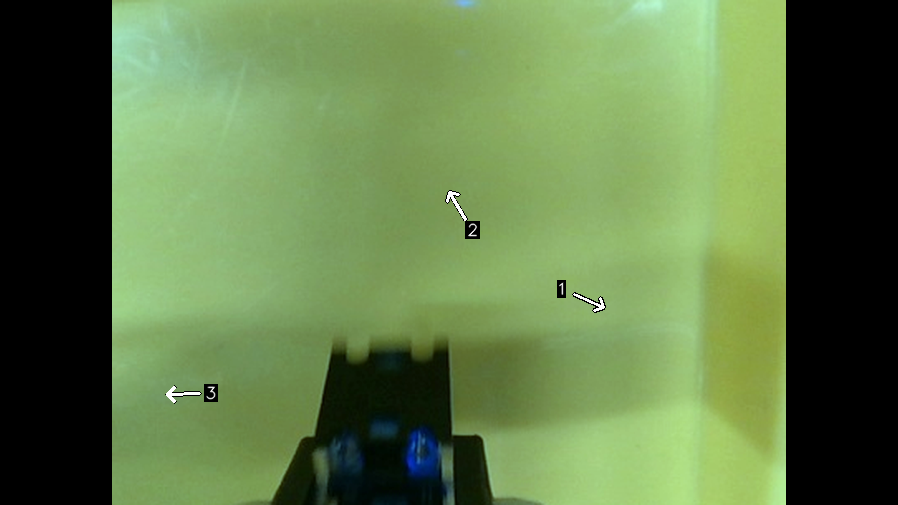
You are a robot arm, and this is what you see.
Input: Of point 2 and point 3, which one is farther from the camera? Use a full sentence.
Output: Between point 3 and point 2, the greater distance from the camera belongs to point 3.
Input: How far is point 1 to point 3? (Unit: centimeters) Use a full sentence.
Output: The Euclidean distance from point 1 to point 3 measures 13.3 centimetres.
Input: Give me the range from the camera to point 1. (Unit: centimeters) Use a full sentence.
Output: The distance between the lens and point 1 is 17.3 centimetres.
